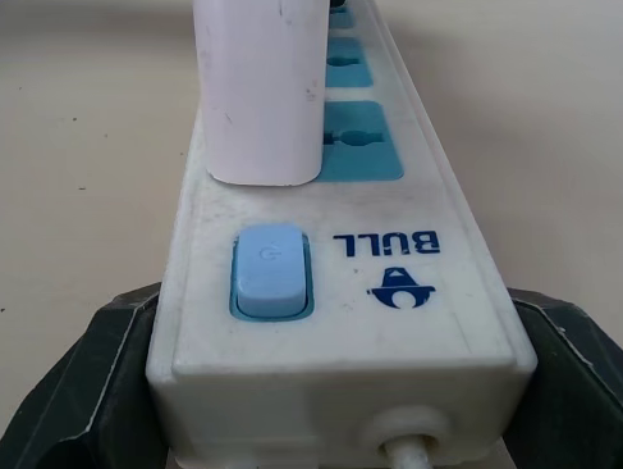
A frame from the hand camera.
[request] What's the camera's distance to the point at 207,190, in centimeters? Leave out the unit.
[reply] 9.4
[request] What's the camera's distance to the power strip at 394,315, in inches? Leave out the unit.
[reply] 2.9
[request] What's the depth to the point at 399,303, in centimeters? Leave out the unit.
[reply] 7.6
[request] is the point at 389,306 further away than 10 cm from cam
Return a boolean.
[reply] False
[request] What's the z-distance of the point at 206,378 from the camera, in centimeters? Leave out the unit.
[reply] 6.6
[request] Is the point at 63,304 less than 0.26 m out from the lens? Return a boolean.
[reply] True
